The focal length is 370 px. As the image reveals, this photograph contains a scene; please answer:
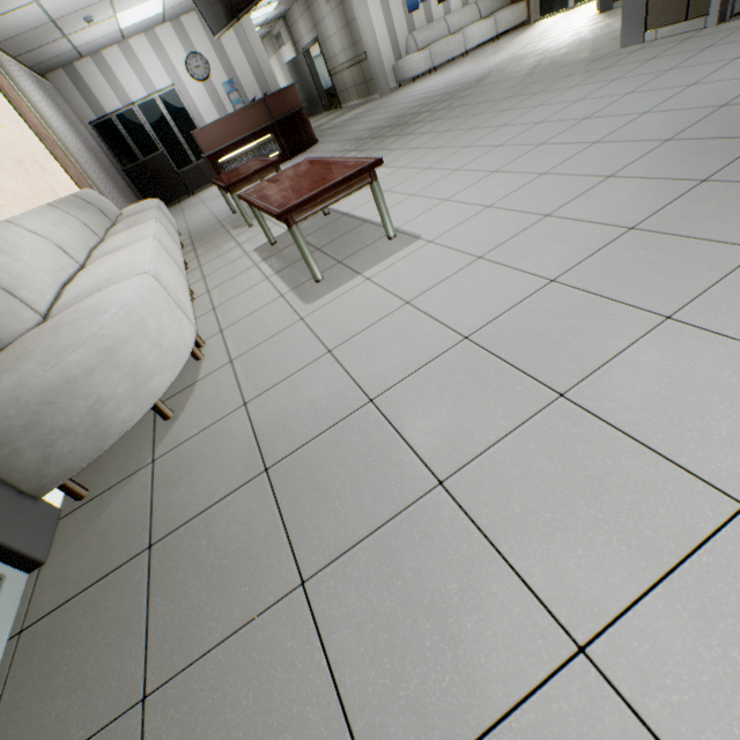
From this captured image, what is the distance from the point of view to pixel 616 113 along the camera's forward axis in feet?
9.80

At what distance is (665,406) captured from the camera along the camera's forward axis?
108 cm

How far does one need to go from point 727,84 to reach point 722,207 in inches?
73.9

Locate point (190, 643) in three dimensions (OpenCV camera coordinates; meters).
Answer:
(-0.52, 0.79, 1.07)

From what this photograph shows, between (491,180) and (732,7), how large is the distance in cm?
363

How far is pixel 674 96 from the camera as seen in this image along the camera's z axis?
2812mm

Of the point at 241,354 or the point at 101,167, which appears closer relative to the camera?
the point at 241,354

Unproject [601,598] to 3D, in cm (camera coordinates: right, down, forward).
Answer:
(51, 50, 81)

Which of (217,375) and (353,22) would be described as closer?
(217,375)

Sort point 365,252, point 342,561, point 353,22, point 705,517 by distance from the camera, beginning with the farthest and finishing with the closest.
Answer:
point 353,22 > point 365,252 > point 342,561 > point 705,517

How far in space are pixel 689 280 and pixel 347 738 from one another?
1.79 meters

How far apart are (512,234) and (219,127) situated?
7.66 metres

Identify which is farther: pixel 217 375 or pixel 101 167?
pixel 101 167

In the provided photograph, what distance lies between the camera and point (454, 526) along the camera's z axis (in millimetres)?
1039

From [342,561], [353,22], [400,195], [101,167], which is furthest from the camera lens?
[353,22]

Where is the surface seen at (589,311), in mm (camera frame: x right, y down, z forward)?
(869, -232, 1468)

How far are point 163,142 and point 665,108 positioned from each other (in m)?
10.6

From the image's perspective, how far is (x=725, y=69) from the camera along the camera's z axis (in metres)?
2.84

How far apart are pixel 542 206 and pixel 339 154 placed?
17.3 ft

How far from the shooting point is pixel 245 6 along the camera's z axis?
16.4 ft

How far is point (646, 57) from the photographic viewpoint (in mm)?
3906

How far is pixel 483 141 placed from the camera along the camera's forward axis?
3.78 meters

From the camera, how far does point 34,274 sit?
2.24 meters
